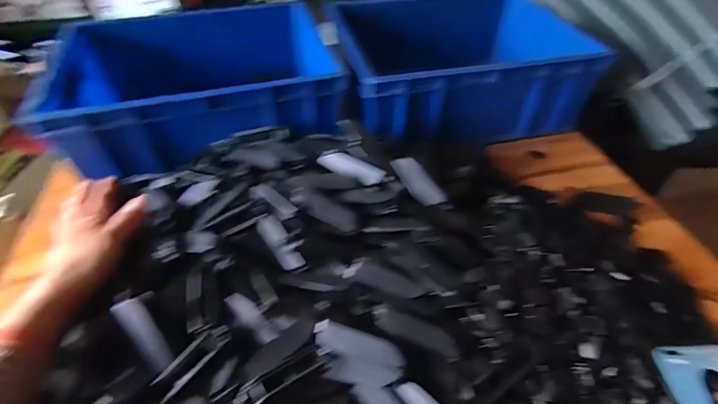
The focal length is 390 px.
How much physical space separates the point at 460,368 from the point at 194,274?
23.5cm

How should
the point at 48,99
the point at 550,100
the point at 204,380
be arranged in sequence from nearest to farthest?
the point at 204,380, the point at 48,99, the point at 550,100

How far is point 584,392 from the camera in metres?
0.307

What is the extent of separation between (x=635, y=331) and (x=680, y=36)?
0.626 metres

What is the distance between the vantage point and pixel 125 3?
4.808 ft

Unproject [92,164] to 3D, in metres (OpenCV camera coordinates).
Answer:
(-0.309, -0.043, 0.452)

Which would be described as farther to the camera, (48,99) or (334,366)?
(48,99)

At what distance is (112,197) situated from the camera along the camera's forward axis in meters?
0.400

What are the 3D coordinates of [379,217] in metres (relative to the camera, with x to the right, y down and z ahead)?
(0.020, 0.015, 0.368)

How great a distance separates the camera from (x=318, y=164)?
41.2cm

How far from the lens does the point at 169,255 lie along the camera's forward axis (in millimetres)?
343

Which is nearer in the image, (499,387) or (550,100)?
(499,387)

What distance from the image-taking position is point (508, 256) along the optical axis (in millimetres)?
365

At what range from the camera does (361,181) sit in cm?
39.8

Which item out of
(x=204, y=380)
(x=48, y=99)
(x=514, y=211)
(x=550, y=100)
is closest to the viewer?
(x=204, y=380)

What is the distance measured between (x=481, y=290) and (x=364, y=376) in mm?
124

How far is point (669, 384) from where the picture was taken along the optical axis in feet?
1.070

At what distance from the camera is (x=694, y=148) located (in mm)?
1322

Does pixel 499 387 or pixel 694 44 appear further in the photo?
pixel 694 44

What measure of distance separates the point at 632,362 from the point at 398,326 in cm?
20.0

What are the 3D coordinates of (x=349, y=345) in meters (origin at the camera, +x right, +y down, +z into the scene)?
(-0.008, 0.113, 0.307)

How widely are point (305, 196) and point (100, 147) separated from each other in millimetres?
255

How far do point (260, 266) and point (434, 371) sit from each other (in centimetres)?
16.9
